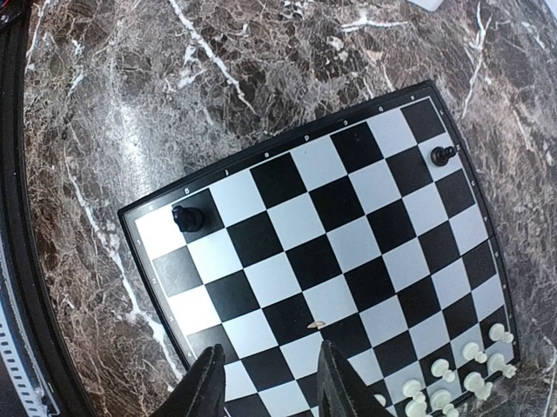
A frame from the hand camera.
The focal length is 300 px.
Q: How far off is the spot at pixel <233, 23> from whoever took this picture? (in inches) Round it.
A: 9 inches
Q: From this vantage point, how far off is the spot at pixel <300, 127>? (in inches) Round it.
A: 8 inches
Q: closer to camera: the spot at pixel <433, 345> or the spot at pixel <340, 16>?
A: the spot at pixel <433, 345>
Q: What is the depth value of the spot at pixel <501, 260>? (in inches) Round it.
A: 8 inches
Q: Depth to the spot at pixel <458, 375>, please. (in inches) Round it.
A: 8 inches
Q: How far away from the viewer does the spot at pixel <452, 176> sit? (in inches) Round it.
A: 8 inches
